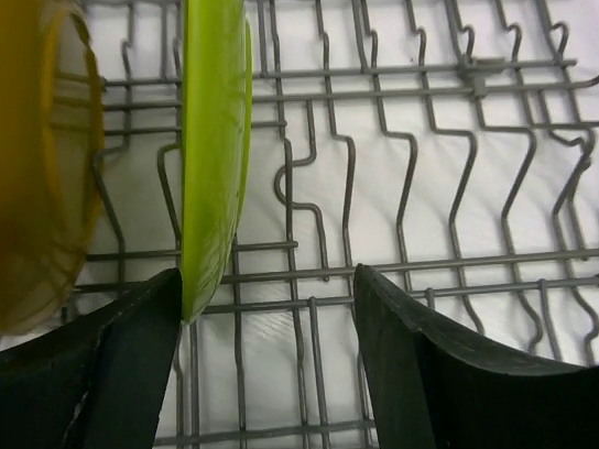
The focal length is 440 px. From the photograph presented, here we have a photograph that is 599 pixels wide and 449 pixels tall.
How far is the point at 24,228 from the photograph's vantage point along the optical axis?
4.72 inches

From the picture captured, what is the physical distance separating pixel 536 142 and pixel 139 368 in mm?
242

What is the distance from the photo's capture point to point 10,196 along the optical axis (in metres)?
0.111

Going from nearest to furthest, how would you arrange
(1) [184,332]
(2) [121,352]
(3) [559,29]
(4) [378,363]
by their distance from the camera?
(2) [121,352] → (4) [378,363] → (1) [184,332] → (3) [559,29]

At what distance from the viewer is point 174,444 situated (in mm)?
194

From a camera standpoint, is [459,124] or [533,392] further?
[459,124]

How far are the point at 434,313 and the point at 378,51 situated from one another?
20.2cm

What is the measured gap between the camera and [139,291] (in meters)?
0.117

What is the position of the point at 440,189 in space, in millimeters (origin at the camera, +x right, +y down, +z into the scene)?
(77, -19, 240)

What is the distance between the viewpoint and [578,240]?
23.6 centimetres

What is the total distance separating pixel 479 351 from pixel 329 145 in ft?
0.582

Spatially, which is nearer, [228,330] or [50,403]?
[50,403]

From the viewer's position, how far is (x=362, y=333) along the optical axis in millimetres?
140

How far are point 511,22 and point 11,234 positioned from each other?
0.295m

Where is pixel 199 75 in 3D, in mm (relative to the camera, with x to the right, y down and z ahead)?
(-22, -32, 93)

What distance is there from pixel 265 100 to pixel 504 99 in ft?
0.460

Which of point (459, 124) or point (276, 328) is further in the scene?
point (459, 124)

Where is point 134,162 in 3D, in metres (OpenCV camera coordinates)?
(-0.089, -0.034, 0.233)

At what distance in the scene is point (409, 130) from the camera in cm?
24.9

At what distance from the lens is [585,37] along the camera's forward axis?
0.275 metres

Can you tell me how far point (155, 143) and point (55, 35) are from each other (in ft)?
0.356

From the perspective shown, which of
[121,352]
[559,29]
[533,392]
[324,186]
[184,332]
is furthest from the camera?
[559,29]

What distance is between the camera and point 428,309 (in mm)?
107
